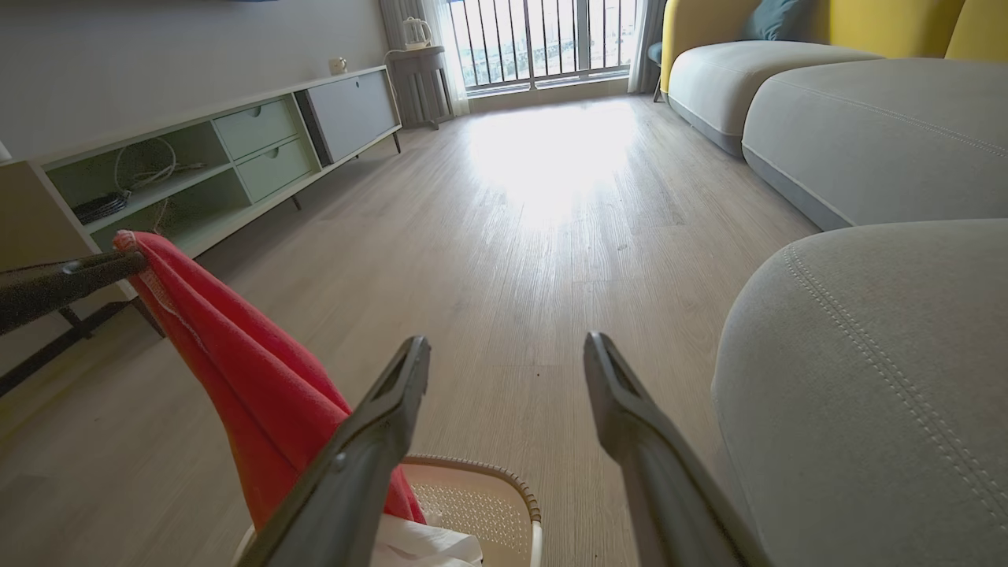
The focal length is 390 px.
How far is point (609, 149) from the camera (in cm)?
193.8
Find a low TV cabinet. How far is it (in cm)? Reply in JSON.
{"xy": [236, 150], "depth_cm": 132.6}
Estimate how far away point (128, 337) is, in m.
1.138
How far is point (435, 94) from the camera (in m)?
3.079
